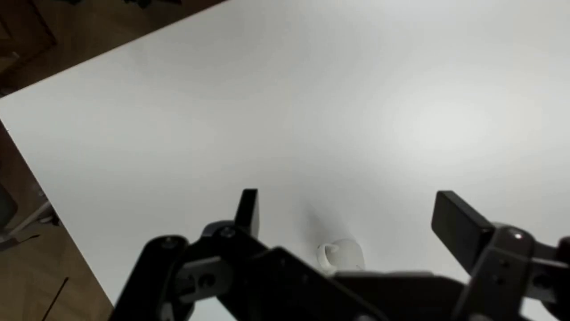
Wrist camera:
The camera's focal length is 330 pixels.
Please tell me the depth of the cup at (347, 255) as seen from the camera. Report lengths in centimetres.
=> About 57.4 cm.
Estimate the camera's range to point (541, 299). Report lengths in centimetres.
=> About 11.7 cm.
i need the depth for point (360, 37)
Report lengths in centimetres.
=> About 48.7 cm.
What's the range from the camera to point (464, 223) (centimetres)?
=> About 13.3 cm.
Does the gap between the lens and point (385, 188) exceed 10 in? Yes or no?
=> Yes.
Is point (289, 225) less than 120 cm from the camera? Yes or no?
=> Yes.
